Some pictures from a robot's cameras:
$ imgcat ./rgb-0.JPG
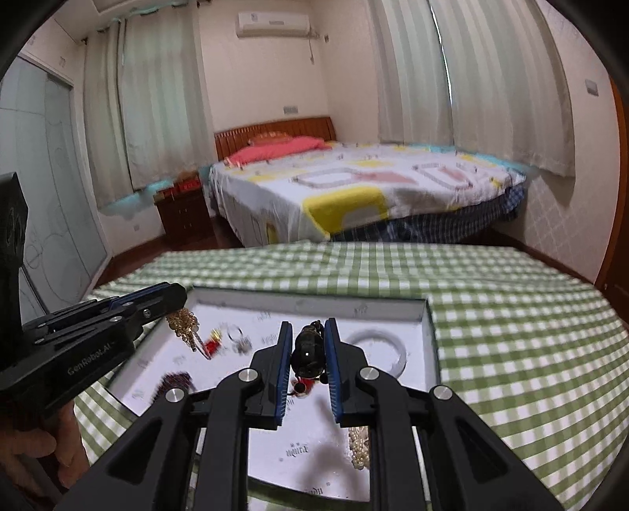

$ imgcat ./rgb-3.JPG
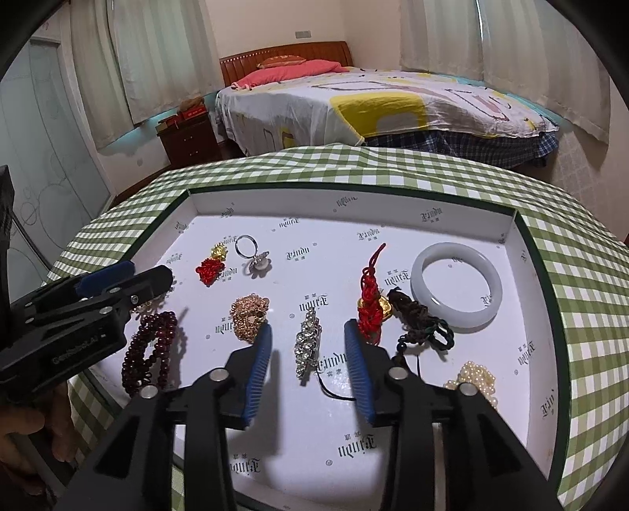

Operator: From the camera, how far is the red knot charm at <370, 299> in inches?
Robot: 5.2
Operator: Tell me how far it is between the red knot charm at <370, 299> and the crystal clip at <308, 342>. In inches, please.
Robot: 1.7
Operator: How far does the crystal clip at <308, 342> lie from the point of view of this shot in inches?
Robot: 5.1
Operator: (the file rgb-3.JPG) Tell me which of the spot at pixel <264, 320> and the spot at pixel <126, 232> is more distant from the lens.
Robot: spot at pixel <126, 232>
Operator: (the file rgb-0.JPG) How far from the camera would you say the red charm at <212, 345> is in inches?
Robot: 10.5
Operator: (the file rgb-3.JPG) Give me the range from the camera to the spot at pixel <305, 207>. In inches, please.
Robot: 8.3
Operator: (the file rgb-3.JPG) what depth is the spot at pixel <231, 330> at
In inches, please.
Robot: 5.9
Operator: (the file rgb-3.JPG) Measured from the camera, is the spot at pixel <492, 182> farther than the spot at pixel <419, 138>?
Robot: No
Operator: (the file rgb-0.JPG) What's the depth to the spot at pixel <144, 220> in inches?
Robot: 80.3
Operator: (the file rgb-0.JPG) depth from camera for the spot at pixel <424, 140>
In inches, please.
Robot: 57.8
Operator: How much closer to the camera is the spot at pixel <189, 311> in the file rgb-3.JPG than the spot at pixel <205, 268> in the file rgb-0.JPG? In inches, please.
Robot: 11.1
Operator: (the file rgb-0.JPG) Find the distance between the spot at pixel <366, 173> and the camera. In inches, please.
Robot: 29.0
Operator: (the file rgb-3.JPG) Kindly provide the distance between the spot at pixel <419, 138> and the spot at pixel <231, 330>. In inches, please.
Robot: 19.7
